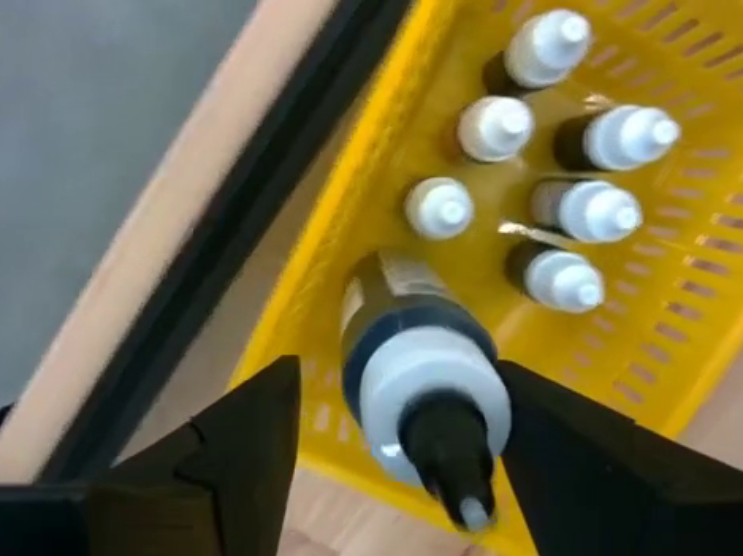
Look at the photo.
Question: Is the fingertip distance to the small bottle seen at x=417, y=373 shorter than 0.011 m? (yes/no)
Answer: No.

Question: Along the gripper frame's vertical axis, how far is the yellow bin seen at x=726, y=238 from where the gripper points, in metres? No need to be exact.
Answer: 0.02 m up.

Question: How far must the end effector move forward until its tips are level with the yellow bin seen at x=726, y=238, in metres? No need to be exact.
Answer: Around 0.04 m.

Question: Which way must you shift to be aligned with the yellow bin seen at x=726, y=238: left or right?
Answer: Right.

